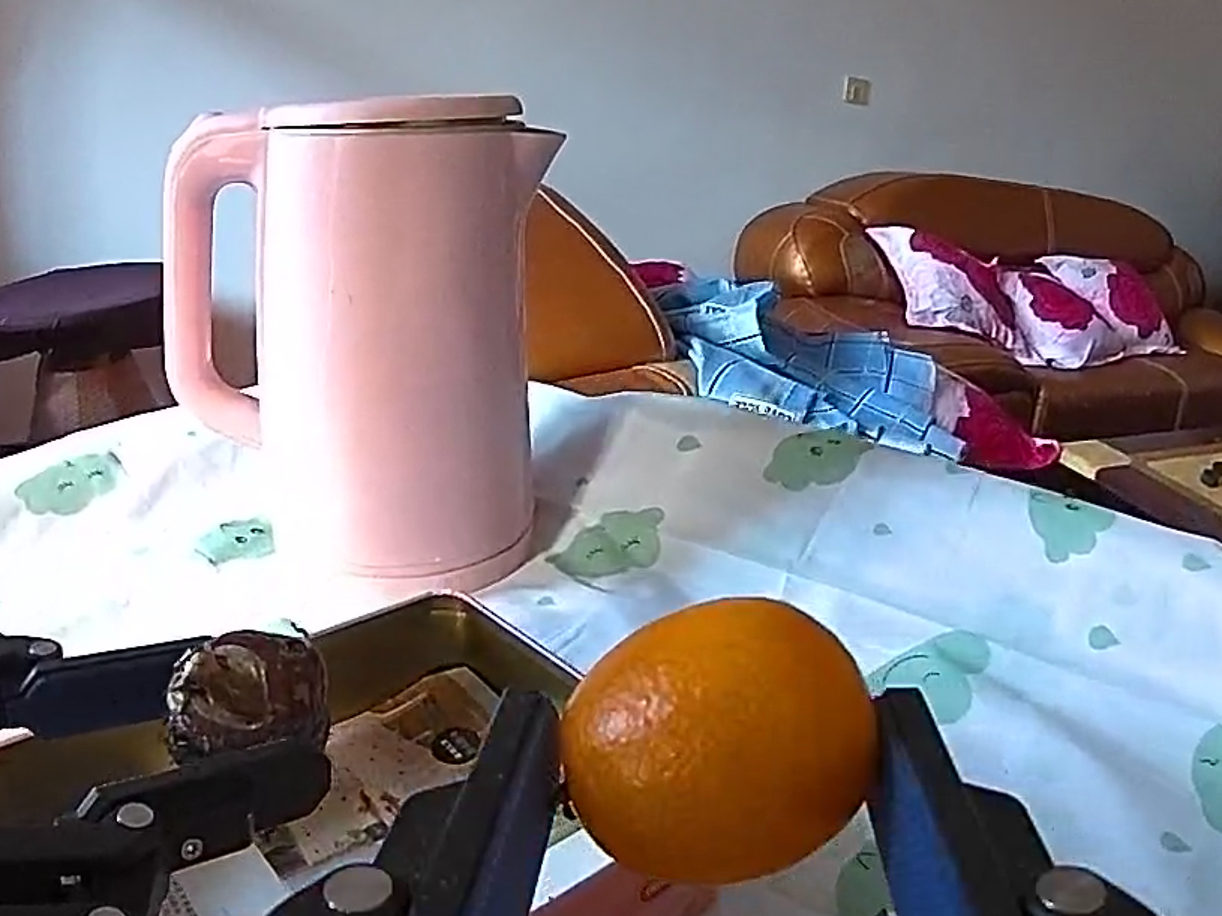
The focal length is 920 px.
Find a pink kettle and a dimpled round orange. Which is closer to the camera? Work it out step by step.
Pink kettle: pixel (390, 407), depth: about 38.5 cm
Dimpled round orange: pixel (723, 738), depth: about 10.1 cm
Compare the depths: 10.1 < 38.5
Closer: dimpled round orange
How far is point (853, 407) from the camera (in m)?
1.568
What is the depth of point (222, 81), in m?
1.988
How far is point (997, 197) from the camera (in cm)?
292.5
